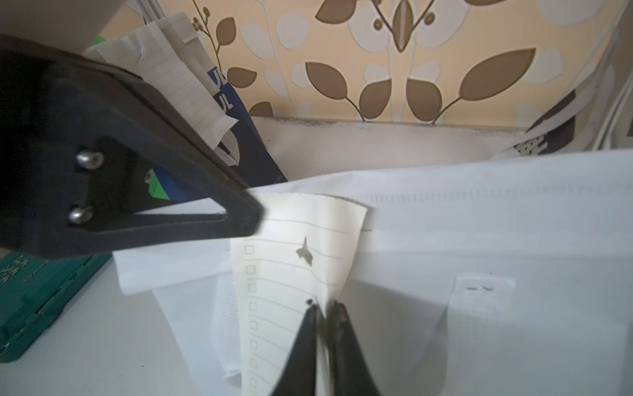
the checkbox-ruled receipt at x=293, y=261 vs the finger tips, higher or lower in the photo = higher
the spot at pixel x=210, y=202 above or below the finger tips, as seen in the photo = above
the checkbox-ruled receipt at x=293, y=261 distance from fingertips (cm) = 3
